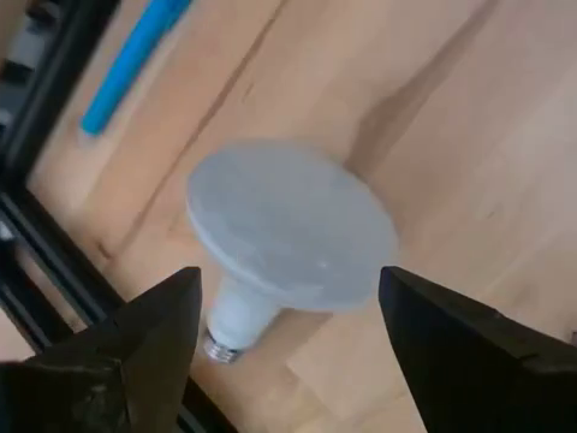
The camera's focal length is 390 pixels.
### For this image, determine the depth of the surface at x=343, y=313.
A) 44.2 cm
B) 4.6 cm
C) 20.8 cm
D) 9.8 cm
C

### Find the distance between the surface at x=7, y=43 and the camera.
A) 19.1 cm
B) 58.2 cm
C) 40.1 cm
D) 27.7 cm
D

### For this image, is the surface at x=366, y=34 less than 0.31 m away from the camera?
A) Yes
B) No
A

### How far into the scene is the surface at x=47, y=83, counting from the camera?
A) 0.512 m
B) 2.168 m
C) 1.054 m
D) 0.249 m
D

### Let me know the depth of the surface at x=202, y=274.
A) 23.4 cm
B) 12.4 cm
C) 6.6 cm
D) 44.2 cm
A

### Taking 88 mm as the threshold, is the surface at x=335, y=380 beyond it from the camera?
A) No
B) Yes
B

